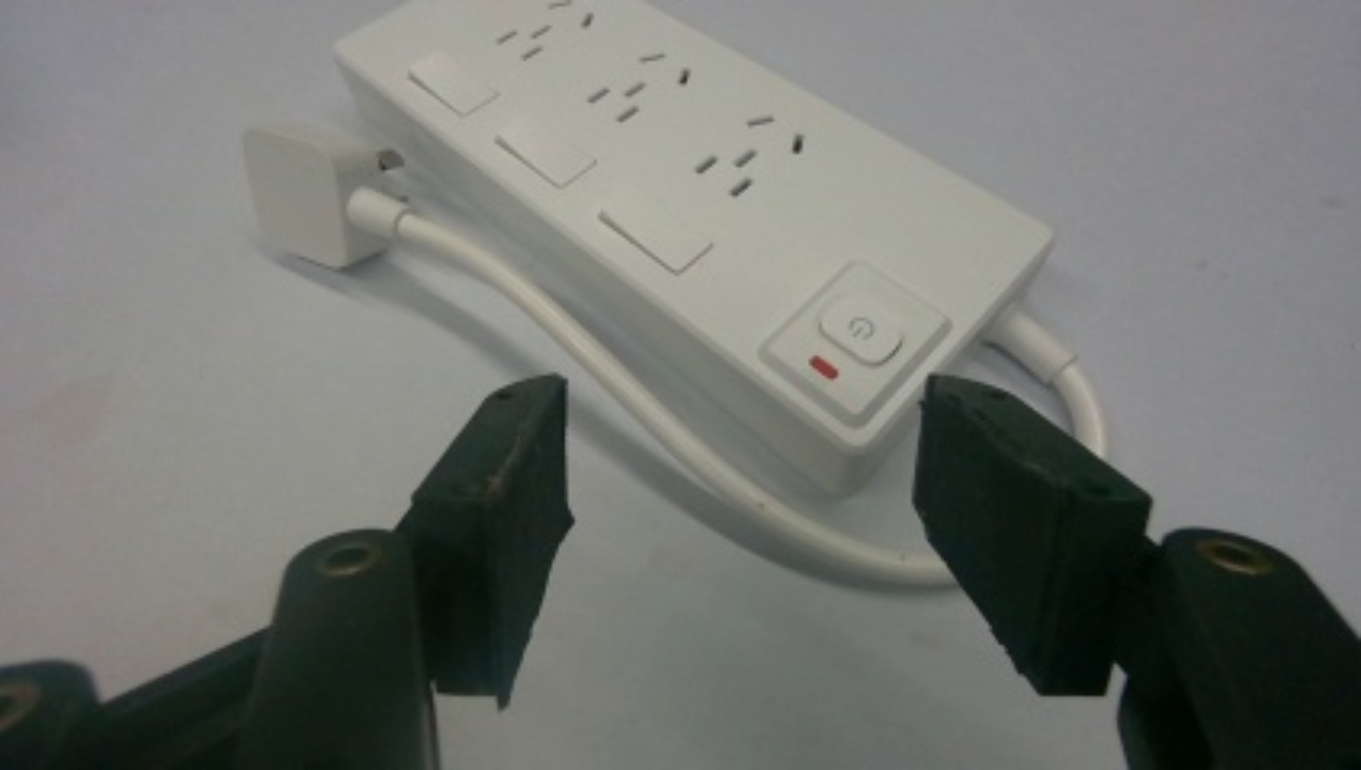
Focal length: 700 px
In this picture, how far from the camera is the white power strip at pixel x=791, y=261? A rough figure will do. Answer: around 0.17 metres
